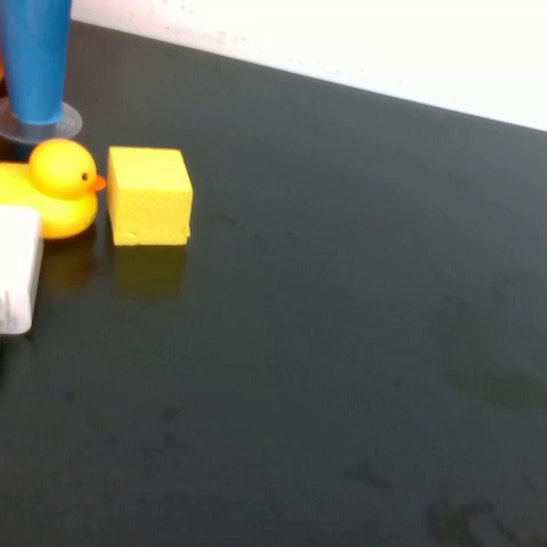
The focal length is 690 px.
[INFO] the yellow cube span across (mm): 52
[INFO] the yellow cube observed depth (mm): 433
